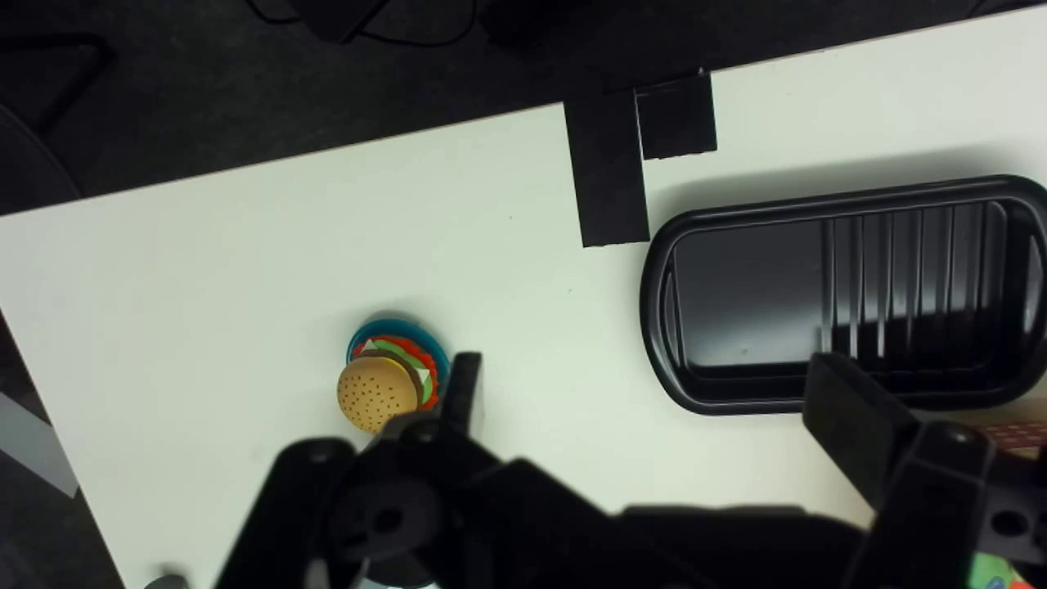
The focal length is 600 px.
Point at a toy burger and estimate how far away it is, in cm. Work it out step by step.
Pixel: (397, 366)
Endpoints: (374, 433), (410, 322)
Apparent span = sqrt((410 - 374)^2 + (433 - 322)^2) = 117 px
Real span: about 9.4 cm
Distance from the camera = focal length * real span / apparent span = 600 * 9.4 / 117 = 48.2 cm
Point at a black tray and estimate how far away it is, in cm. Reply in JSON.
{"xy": [888, 275], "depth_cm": 41.2}
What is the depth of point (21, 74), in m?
1.57
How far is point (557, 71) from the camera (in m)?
1.23
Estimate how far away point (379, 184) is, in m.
0.48
